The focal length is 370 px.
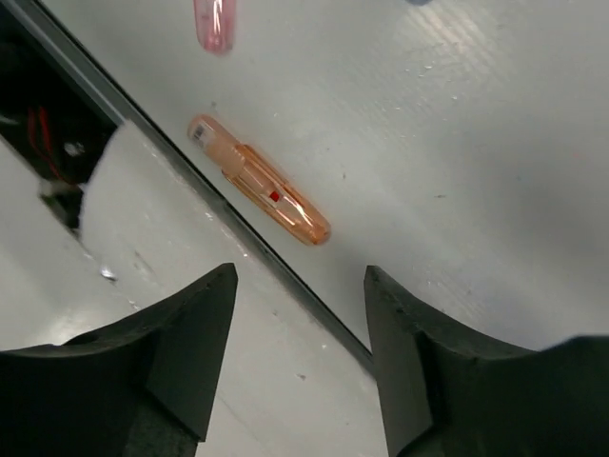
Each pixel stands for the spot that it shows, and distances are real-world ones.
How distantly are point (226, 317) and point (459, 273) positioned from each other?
0.147 m

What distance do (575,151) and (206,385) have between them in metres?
0.195

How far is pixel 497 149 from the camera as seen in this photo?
0.195 meters

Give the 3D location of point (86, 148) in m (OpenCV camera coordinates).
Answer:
(-0.184, -0.063, 0.300)

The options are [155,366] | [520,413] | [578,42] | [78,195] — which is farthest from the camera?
[78,195]

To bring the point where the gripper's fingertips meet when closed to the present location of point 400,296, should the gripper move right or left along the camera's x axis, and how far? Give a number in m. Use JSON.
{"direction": "right", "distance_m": 0.031}

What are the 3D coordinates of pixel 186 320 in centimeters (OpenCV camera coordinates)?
(-3.2, 2.4, 9.3)

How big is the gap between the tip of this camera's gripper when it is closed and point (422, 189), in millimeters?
104

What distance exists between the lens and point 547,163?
188 millimetres

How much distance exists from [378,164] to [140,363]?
18.0 centimetres

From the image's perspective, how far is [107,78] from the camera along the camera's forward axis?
0.286m

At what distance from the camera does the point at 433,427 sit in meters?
0.065

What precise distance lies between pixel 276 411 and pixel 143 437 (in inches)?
10.25

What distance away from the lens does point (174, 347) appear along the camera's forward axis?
0.086 metres

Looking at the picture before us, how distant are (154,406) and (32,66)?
1.105 ft

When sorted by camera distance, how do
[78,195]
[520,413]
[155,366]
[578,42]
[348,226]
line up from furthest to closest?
[78,195] → [348,226] → [578,42] → [155,366] → [520,413]

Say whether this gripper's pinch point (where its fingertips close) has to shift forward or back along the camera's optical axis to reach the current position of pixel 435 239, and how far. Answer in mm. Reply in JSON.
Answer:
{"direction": "forward", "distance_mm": 72}

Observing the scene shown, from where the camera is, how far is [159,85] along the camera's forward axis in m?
0.266

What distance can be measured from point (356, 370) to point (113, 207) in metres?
0.237

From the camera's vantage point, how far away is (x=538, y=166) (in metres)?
0.190

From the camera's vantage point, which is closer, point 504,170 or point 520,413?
point 520,413

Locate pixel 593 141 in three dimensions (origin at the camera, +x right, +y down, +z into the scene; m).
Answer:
(0.135, -0.041, 0.178)

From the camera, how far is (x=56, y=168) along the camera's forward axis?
12.56 inches

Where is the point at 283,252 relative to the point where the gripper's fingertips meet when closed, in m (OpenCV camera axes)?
(-0.015, 0.000, 0.117)

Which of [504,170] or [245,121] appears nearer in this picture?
[504,170]

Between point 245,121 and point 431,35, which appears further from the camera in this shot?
point 245,121

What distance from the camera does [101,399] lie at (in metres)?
0.057
